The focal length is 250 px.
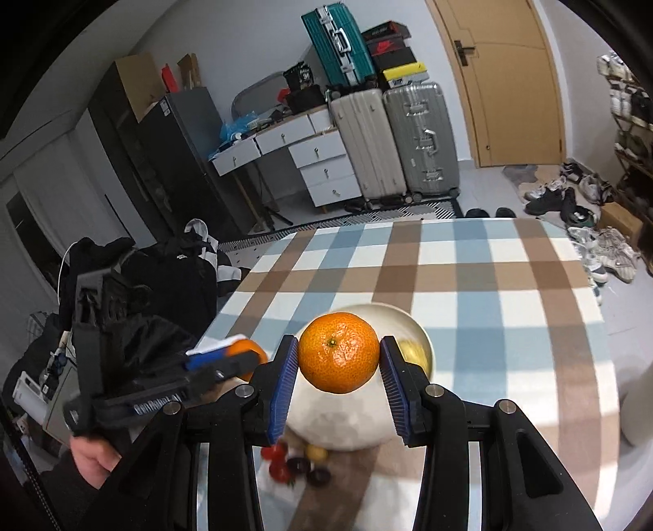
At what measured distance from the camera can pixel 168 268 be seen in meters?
0.665

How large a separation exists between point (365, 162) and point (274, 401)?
155.6 cm

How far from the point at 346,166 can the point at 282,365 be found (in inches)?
61.73

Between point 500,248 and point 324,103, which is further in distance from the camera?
point 324,103

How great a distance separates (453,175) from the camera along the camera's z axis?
1.313m

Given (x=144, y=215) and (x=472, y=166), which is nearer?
(x=472, y=166)

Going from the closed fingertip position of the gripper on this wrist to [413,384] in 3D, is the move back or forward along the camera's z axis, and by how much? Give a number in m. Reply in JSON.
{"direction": "back", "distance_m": 0.045}

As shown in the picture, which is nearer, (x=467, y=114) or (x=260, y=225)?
(x=467, y=114)

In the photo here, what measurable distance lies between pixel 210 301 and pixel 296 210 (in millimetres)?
1477

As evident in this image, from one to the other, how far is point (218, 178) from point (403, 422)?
2093 mm

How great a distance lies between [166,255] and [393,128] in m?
1.321

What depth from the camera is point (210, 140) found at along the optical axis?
1.604 metres

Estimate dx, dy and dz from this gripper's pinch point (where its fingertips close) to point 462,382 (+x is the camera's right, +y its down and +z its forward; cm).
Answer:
(13.9, 7.7, 11.4)

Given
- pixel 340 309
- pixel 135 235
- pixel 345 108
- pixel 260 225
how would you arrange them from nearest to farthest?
1. pixel 340 309
2. pixel 345 108
3. pixel 260 225
4. pixel 135 235

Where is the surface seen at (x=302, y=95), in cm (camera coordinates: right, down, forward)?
(-22.0, -114.2, 120.7)

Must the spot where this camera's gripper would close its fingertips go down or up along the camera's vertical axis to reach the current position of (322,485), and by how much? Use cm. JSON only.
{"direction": "down", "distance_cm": 17.4}

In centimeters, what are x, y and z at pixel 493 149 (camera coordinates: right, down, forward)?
(123.6, -106.3, 150.2)

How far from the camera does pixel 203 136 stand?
1.534m

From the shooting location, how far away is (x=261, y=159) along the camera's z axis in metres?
1.915

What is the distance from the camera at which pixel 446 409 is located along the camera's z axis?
0.217 feet

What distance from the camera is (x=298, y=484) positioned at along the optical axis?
0.211 m

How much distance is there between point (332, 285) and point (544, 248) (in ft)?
1.305

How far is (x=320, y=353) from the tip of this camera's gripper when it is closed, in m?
0.019

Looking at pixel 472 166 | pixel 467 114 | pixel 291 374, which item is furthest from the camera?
pixel 472 166

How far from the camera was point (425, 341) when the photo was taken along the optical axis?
275 mm

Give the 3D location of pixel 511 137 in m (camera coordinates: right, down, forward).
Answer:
(1.368, -1.147, 1.377)

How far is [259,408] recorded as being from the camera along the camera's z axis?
0.073 m
